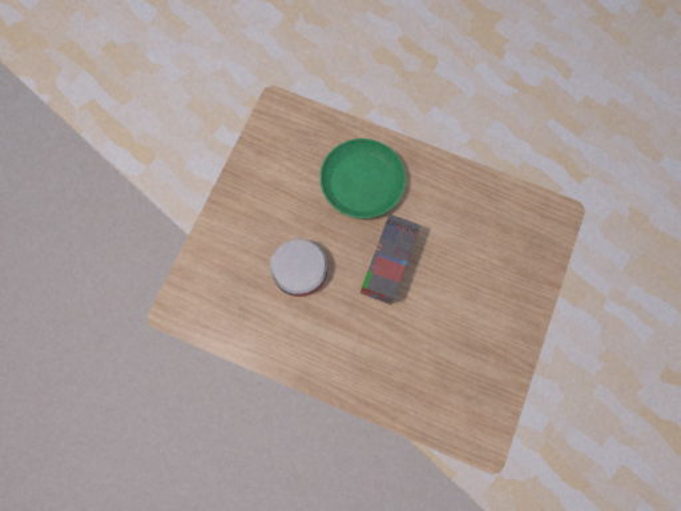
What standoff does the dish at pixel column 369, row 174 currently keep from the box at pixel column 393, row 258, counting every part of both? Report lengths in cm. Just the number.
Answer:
1
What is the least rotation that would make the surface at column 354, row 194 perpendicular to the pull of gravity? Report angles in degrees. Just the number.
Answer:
0
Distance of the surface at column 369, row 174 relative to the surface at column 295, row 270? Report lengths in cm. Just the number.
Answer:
20
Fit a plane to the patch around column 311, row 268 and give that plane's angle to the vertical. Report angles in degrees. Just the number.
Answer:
90
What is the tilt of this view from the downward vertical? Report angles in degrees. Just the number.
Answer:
15
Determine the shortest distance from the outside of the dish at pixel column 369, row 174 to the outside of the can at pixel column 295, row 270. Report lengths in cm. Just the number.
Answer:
6
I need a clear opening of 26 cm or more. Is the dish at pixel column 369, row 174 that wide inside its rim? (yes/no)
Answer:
No
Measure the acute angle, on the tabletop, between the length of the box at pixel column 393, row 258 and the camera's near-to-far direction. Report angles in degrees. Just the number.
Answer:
19
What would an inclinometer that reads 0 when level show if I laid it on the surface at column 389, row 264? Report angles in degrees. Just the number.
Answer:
0
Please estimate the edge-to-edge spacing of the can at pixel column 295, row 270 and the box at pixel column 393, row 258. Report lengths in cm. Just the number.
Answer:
6
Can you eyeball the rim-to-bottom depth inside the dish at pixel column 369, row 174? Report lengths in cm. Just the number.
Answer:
2
